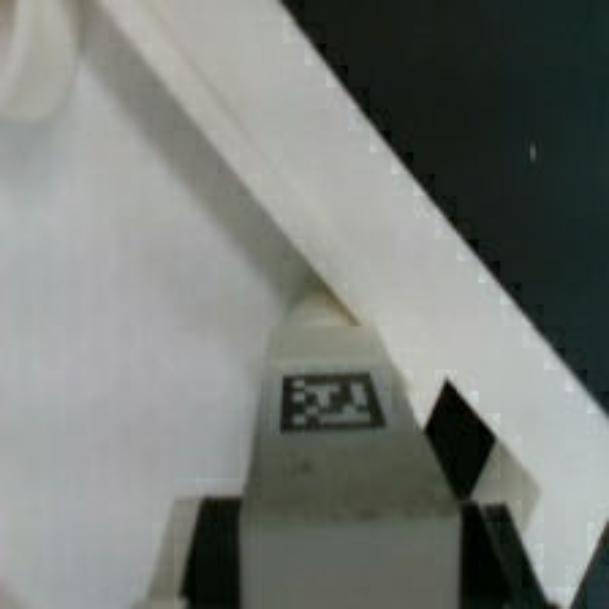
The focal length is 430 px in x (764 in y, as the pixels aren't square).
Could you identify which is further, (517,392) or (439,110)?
(439,110)

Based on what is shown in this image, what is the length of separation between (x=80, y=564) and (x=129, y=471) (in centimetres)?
2.9

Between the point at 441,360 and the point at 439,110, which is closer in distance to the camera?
the point at 441,360

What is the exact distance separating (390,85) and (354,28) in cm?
1.5

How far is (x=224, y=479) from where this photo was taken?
0.153 meters

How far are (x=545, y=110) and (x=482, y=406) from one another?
0.202 feet

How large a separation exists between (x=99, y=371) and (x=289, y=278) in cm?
6.9

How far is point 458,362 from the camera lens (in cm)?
11.9

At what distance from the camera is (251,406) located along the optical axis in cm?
15.0

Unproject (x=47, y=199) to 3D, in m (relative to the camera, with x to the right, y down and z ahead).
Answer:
(-0.087, -0.019, 0.143)

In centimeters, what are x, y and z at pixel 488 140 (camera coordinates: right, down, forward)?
(5.8, -2.9, 14.1)

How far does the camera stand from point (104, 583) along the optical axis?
158 millimetres

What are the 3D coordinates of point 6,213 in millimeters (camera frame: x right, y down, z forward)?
(-101, -16, 144)

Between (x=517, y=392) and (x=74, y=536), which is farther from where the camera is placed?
(x=74, y=536)

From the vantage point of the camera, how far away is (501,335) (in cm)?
11.8

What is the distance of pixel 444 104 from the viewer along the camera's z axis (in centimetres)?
14.0

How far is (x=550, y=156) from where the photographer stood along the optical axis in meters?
0.141

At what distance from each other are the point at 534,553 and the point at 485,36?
90mm

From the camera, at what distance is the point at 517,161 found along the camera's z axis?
0.141m

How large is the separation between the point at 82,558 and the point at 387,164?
13.4 centimetres

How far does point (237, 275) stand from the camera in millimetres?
145
